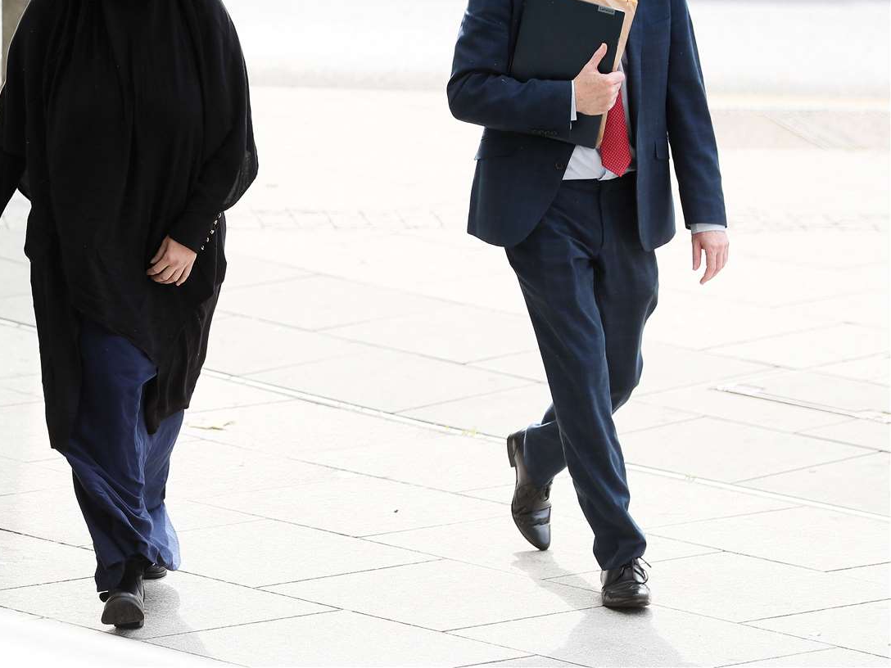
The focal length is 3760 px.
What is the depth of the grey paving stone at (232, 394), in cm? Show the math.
Endpoints: (190, 407), (288, 399)
Actual span ≈ 30.8 cm
Span in pixels = √((288 - 190)² + (407 - 399)²) = 98 px
Depth = focal length × actual span / span in pixels = 3760 × 30.8 / 98 = 1181.7 cm
